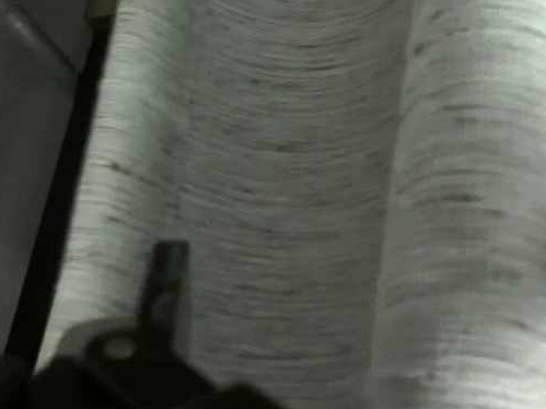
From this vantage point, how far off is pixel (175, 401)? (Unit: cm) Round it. It's roughly 10 cm from the lens.
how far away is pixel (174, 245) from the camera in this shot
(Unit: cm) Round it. It's roughly 15 cm from the lens.
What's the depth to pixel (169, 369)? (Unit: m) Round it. Estimated at 0.11 m.
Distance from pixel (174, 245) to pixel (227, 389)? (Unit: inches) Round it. The distance is about 2 in.
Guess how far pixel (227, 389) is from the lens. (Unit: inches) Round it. Its depth is about 4 in.
